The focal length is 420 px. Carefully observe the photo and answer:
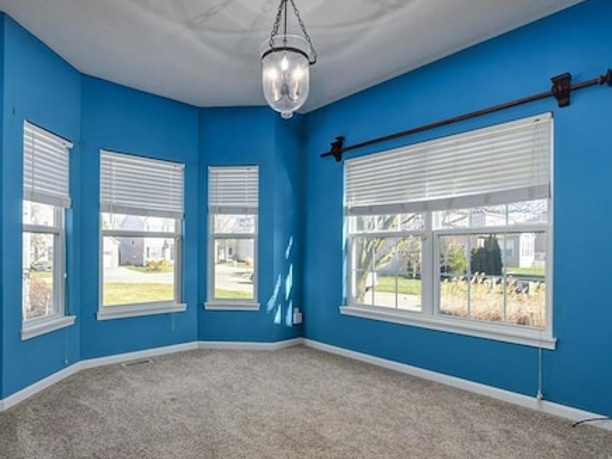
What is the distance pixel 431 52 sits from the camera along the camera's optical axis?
12.1 feet

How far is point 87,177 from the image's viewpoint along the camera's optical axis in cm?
383

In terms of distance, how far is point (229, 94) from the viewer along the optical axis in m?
4.40

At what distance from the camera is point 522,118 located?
10.8 feet

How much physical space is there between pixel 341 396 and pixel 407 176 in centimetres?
206

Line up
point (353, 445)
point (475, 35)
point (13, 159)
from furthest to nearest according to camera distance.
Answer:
point (475, 35) > point (13, 159) > point (353, 445)

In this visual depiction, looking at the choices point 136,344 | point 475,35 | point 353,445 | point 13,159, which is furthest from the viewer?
point 136,344

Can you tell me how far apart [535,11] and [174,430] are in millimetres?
3708

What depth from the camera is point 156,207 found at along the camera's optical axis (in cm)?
435

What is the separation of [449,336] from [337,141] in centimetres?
226

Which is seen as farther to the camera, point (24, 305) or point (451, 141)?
point (451, 141)

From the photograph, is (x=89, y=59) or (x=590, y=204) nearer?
(x=590, y=204)

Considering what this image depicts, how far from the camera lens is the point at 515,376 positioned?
3.23 meters

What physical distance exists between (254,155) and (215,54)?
1357mm

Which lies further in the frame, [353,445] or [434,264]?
[434,264]

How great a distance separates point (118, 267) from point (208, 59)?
7.12 feet

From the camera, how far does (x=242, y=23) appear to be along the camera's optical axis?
310cm

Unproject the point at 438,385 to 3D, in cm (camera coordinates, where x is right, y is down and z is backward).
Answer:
(110, 131, -359)

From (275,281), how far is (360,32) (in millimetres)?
2605

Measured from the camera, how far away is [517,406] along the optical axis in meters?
3.16

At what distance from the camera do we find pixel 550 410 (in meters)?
3.05

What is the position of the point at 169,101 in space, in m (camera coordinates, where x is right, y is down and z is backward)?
(-1.49, -1.37, -4.47)

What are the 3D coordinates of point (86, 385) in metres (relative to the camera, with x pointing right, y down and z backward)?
(-1.83, 1.29, -3.26)
